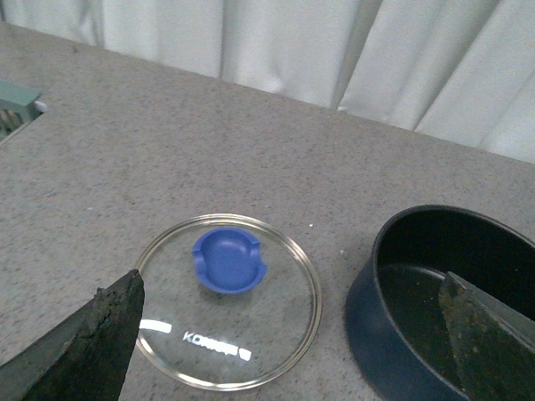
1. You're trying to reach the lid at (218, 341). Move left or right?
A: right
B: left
B
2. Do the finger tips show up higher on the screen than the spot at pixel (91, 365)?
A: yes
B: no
A
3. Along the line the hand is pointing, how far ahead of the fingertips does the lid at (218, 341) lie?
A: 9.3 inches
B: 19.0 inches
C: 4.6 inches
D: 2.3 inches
C
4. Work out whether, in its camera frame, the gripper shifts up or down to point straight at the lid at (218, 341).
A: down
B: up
A
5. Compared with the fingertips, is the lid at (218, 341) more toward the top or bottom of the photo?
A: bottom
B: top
A
